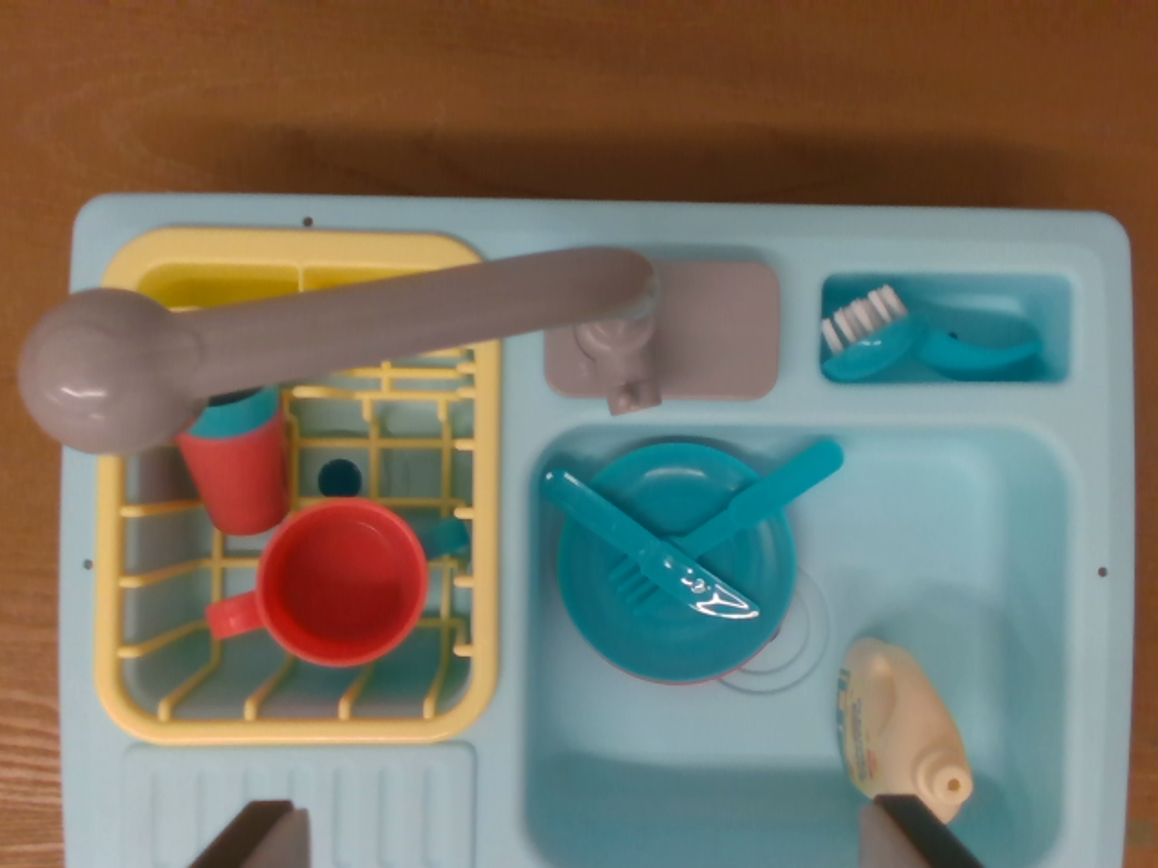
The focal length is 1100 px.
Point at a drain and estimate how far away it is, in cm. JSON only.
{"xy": [798, 646], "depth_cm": 46.8}
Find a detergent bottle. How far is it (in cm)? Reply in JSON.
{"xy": [901, 745], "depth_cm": 38.5}
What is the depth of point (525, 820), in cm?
40.5
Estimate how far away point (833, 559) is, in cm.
46.7
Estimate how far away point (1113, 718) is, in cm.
41.2
